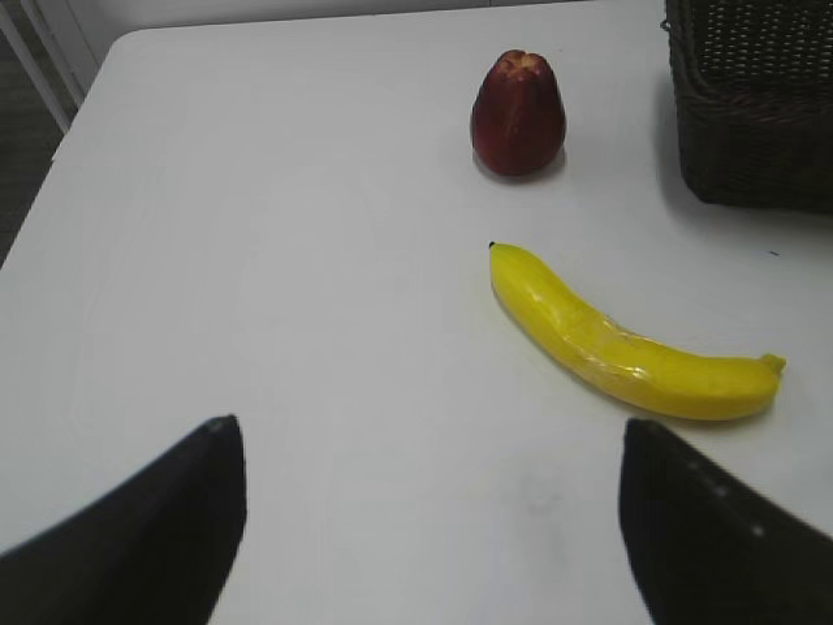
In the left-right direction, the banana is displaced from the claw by 11 centimeters right.
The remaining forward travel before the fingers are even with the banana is 23 centimeters.
